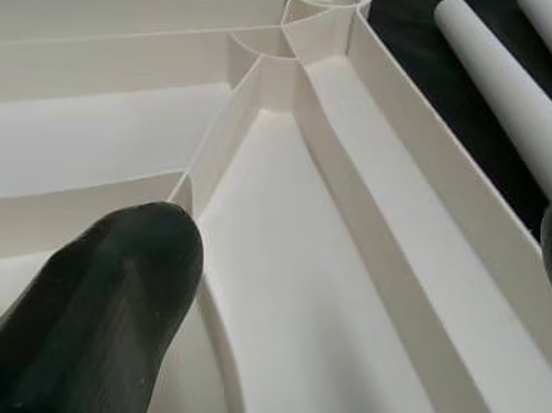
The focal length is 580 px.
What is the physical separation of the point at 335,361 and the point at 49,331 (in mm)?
163

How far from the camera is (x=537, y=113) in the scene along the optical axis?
0.29 metres

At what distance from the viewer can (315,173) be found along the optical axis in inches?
11.21

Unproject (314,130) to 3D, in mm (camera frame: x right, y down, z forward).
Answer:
(20, -39, 297)

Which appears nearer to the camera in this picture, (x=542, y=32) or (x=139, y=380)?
(x=139, y=380)

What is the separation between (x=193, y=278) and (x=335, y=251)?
0.503 ft

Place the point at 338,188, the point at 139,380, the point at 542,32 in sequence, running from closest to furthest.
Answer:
1. the point at 139,380
2. the point at 338,188
3. the point at 542,32

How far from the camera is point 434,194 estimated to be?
0.819 ft

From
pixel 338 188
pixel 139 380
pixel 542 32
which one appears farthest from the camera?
pixel 542 32

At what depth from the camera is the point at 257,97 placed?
31.8 cm

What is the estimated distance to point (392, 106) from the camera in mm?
287

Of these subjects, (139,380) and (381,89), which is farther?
(381,89)

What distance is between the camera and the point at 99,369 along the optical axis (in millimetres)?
67

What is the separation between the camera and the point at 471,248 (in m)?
0.23

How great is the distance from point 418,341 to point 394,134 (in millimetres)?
111

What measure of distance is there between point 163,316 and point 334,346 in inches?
5.52

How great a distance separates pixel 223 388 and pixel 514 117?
0.677ft

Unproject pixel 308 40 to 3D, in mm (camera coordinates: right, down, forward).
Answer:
(19, -95, 332)

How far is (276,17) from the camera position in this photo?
1.171 feet

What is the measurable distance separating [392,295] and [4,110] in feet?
0.68

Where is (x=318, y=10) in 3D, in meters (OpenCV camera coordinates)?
(0.026, -0.118, 0.345)

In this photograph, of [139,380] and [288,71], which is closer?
[139,380]

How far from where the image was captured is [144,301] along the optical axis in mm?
80
